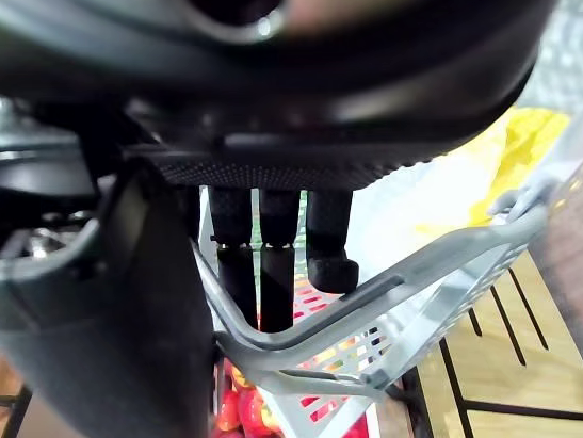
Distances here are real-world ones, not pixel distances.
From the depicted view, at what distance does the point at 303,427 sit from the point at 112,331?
247 millimetres

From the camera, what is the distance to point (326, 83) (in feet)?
0.147

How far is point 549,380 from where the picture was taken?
1.551 ft

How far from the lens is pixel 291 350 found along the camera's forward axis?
10.2 cm

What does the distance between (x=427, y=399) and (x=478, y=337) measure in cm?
15.4

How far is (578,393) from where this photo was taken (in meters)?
0.478

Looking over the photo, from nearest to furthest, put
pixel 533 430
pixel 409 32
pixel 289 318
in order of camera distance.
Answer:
pixel 409 32 < pixel 289 318 < pixel 533 430

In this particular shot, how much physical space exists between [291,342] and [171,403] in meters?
0.046

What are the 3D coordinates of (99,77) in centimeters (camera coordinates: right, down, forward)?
(-2.4, -1.7, 4.0)

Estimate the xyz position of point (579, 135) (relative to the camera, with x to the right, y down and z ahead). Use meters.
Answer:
(0.115, -0.033, 0.132)

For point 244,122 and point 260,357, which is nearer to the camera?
point 244,122

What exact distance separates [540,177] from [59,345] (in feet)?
0.578

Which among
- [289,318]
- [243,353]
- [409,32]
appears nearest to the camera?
[409,32]

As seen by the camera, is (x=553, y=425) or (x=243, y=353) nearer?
(x=243, y=353)

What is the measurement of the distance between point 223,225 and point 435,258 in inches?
3.37

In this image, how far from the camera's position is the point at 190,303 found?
63 millimetres

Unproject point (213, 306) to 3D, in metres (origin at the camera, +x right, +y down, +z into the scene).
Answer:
(-0.027, 0.030, 0.109)

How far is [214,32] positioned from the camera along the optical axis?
0.038 meters

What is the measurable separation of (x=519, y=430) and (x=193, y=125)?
1.819 ft

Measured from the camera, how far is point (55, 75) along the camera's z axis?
0.039 metres

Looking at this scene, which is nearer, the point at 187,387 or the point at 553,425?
the point at 187,387

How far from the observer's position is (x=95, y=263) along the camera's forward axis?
4.2 cm

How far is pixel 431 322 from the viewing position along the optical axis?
194 millimetres
